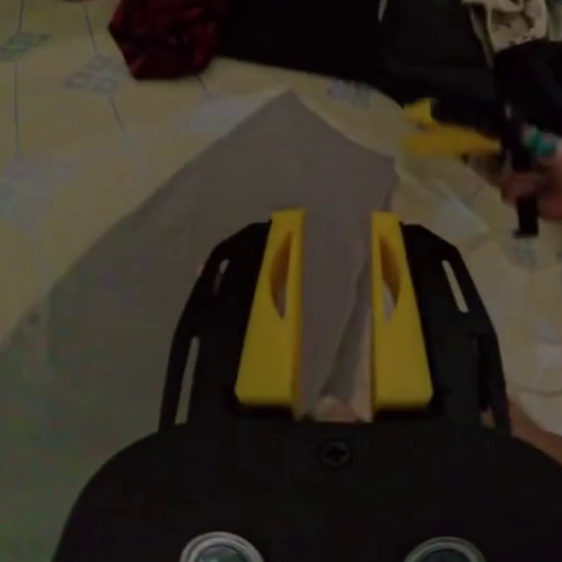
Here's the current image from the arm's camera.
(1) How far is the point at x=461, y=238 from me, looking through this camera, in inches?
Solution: 14.4
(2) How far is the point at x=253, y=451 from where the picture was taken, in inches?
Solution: 2.2
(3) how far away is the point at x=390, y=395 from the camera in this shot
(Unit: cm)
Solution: 6.5
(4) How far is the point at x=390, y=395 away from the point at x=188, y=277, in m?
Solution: 0.218
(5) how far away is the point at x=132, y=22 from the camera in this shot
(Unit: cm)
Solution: 29.2
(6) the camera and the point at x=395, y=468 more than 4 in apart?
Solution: no
